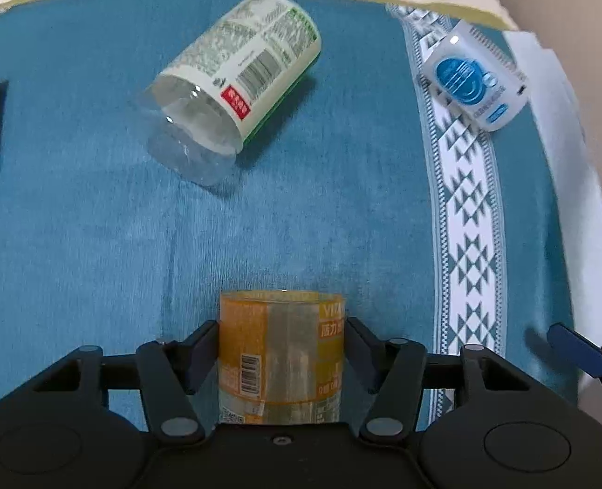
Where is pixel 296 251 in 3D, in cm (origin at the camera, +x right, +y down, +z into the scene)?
(-0.3, 0.4, 20.0)

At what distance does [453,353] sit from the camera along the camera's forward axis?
0.212m

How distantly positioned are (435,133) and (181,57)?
181mm

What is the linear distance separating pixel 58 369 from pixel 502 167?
302 millimetres

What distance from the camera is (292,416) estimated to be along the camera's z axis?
12.1 cm

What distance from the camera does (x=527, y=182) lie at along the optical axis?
24.7cm

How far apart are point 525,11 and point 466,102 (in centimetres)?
74.1

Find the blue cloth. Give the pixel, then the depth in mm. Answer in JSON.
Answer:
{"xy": [80, 251], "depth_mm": 173}

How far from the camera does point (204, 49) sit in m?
0.144

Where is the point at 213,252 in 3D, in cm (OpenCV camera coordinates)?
(-4.9, 0.5, 19.0)

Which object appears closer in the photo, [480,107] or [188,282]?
[188,282]

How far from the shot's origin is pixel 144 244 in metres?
0.183

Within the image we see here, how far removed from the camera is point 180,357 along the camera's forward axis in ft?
0.339

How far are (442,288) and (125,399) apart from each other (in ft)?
0.681

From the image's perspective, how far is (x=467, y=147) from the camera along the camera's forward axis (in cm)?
23.8

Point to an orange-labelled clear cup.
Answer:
[281, 356]

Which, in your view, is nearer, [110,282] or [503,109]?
[110,282]

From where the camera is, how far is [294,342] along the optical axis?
4.85 inches
